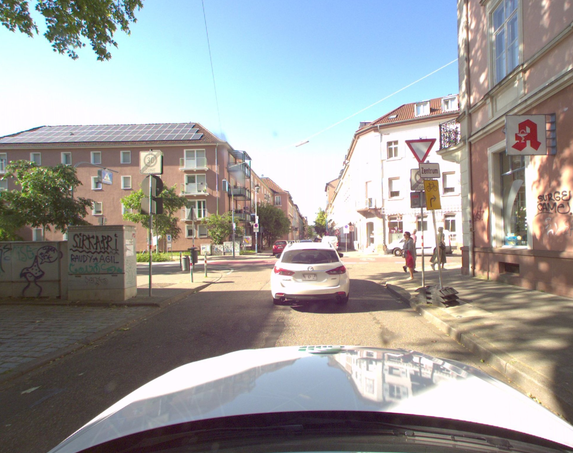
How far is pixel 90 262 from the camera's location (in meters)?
7.70

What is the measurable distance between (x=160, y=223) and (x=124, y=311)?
19.4 meters

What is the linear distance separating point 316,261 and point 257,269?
338 inches

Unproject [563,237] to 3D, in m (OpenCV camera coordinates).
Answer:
(5.55, 0.21, 5.11)

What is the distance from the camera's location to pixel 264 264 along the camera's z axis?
16944mm

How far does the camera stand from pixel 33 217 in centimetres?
1401

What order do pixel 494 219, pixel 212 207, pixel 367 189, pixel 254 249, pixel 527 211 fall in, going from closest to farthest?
pixel 527 211
pixel 494 219
pixel 367 189
pixel 212 207
pixel 254 249

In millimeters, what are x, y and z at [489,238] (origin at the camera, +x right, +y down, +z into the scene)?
(5839, 321, 7562)

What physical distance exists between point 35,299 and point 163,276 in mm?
4298

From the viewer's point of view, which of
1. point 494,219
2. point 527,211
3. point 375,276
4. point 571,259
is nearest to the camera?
point 571,259

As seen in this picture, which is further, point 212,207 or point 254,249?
point 254,249

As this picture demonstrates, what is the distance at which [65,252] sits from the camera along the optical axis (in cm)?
801

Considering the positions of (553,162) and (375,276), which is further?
(375,276)

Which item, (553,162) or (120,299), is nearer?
(553,162)

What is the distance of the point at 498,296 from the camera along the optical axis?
18.3 feet

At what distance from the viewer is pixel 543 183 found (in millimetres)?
5615

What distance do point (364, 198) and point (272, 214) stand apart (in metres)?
17.2

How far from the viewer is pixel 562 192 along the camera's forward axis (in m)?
5.13

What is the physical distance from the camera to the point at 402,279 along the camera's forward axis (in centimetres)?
932

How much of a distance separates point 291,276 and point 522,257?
5504 mm

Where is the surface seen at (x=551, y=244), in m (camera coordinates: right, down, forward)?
(5.62, 0.38, 5.42)

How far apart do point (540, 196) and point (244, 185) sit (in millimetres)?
37823

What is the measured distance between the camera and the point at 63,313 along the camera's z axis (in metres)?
6.75
